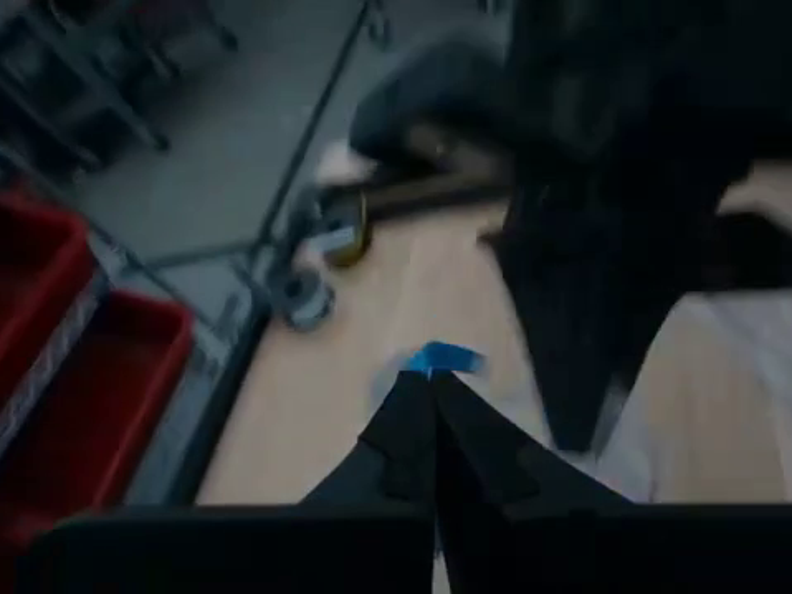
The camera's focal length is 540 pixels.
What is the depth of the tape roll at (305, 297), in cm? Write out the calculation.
True size ≈ 5.9 cm
Edges: (283, 318), (321, 279)
Size in pixels = √((321 - 283)² + (318 - 279)²) = 54 px
Depth = focal length × true size / size in pixels = 540 × 5.9 / 54 = 59.0 cm
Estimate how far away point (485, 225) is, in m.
0.558
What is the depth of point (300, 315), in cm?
57.8
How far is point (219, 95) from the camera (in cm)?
319.7
